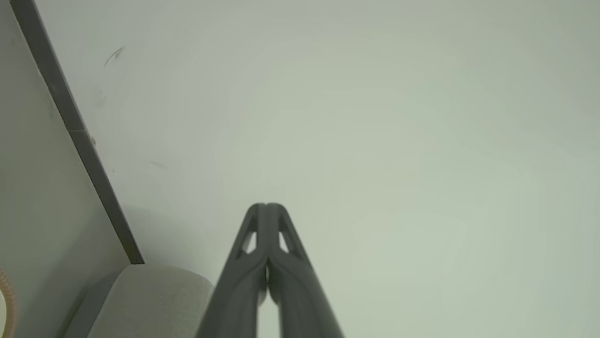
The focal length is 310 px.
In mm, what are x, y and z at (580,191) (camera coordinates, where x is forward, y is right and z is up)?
(474, 416, -33)

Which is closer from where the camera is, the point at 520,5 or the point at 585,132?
the point at 520,5

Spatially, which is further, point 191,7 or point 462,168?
point 462,168

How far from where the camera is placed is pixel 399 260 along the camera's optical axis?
21.38 inches

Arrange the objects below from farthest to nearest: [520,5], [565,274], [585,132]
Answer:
[565,274] → [585,132] → [520,5]

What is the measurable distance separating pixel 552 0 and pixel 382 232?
35.8 centimetres

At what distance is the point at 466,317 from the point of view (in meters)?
0.62

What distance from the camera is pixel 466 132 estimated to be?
42.1cm

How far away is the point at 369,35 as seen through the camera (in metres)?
0.38

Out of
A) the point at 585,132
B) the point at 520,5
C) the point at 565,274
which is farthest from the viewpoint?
the point at 565,274

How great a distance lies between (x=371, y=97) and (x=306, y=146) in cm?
10.7

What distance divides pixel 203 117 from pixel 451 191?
1.226 feet

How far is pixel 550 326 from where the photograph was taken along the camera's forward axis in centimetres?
62.8

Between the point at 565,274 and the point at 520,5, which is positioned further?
the point at 565,274

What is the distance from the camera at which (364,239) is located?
531 mm

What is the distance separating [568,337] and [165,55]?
0.94m

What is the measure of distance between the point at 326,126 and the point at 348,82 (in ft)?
0.21

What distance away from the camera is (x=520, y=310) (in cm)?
61.2

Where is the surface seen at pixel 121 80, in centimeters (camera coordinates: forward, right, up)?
(43.7, -26.2, 13.1)

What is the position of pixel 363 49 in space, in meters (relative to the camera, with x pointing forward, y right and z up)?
(0.386, 0.076, 0.143)

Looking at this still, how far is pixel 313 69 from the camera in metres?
0.40

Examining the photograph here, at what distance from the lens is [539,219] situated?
0.49 m

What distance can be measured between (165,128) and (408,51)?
352 mm
